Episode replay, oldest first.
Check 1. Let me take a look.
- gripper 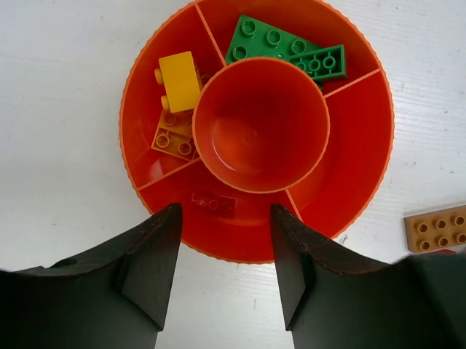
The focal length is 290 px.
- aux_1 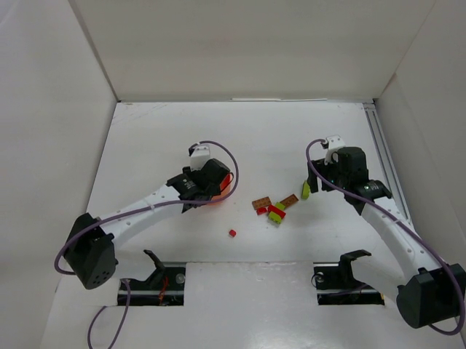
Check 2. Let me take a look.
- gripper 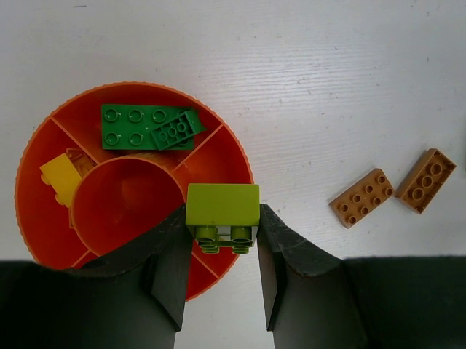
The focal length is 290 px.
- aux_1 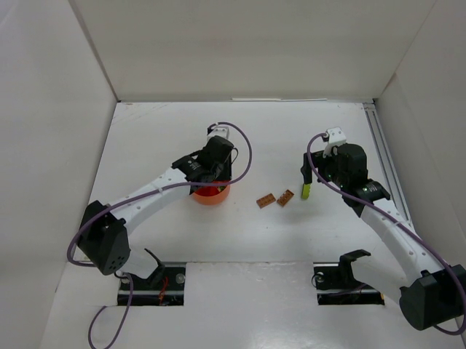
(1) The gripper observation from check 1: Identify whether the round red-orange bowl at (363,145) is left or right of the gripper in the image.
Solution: right
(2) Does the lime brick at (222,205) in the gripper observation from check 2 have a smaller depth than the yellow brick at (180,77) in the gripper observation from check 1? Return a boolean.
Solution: true
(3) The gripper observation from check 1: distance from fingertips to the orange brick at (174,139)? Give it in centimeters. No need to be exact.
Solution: ~8 cm
